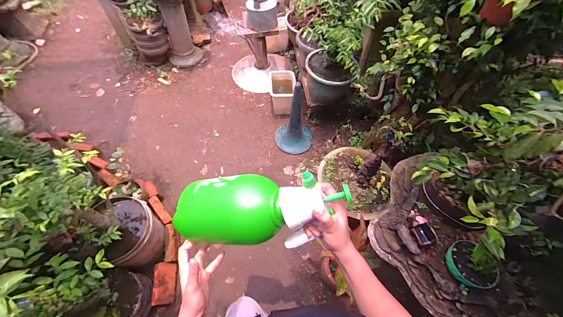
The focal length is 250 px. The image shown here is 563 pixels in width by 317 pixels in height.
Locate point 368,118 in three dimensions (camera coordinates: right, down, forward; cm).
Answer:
(62.0, -28.4, 175.4)

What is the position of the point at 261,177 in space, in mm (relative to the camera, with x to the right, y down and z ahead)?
(-35, 33, 424)

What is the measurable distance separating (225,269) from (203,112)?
127.4cm

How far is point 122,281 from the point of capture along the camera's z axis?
1172 millimetres

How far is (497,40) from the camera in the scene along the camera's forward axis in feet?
2.509

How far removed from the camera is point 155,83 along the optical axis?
2219 mm

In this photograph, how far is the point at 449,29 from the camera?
2.985 ft

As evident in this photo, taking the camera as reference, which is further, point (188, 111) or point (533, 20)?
point (188, 111)

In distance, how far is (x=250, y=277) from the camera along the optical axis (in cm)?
140.3

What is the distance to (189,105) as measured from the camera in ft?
6.939

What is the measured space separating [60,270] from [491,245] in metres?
1.375

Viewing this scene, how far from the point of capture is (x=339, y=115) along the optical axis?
188.7 centimetres

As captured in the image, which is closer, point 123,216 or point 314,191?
point 314,191

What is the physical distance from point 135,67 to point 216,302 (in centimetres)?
213.3

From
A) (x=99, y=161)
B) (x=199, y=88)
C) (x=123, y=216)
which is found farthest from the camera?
(x=199, y=88)

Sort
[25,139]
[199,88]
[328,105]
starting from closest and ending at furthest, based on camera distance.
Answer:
[25,139]
[328,105]
[199,88]

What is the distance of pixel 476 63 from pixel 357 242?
2.781ft

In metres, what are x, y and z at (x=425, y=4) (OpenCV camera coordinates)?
(0.589, -0.629, 1.003)

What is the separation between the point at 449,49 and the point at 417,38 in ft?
0.485

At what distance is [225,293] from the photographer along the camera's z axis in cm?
135.8

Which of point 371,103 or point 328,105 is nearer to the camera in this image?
point 371,103

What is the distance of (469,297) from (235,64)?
7.656ft

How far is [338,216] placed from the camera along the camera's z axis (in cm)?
41.7
